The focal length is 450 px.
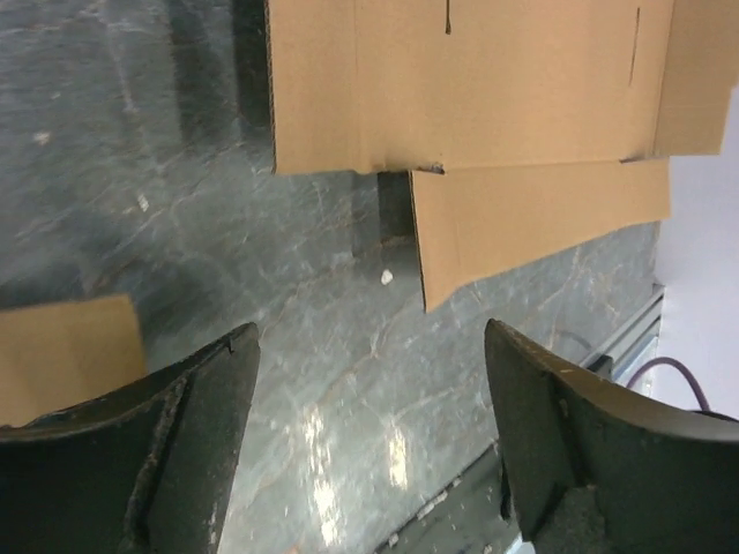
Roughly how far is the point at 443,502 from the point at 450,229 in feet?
0.585

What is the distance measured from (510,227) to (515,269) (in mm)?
39

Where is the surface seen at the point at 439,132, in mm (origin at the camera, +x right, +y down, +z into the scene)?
(30, -69, 215)

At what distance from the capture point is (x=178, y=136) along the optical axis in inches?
5.28

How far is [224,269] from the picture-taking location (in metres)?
0.152

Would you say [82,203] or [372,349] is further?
[372,349]

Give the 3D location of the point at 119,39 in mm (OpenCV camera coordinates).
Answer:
(-68, -63, 119)

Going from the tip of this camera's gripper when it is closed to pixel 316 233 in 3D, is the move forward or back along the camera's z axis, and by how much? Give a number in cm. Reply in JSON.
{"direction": "forward", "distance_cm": 2.8}

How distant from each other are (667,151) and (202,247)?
18.43 inches

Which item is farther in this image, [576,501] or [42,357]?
[42,357]

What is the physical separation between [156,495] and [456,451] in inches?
9.11

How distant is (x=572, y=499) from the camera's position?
9.0 centimetres

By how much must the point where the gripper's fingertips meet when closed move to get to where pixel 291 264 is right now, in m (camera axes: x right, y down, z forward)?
(-0.030, -0.024, 0.022)

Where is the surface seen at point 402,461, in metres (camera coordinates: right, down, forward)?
(0.014, 0.099, 0.245)

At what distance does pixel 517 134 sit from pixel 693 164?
38.0 centimetres

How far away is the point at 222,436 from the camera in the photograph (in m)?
0.121

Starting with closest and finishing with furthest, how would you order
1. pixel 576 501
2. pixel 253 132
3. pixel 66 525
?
pixel 66 525, pixel 576 501, pixel 253 132

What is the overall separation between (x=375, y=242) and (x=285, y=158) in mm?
85

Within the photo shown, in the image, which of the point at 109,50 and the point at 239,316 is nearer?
the point at 109,50

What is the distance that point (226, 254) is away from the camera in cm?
15.2

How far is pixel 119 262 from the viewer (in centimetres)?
12.9

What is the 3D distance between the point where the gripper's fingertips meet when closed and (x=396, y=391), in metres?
0.091

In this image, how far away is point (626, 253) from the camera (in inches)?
18.07

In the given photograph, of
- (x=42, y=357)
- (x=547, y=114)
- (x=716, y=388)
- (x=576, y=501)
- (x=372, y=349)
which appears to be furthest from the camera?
(x=716, y=388)

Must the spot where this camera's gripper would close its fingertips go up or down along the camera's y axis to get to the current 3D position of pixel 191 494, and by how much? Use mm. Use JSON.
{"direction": "down", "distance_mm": 29}

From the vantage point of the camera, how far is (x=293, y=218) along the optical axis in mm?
168

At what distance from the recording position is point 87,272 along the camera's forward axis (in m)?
0.123
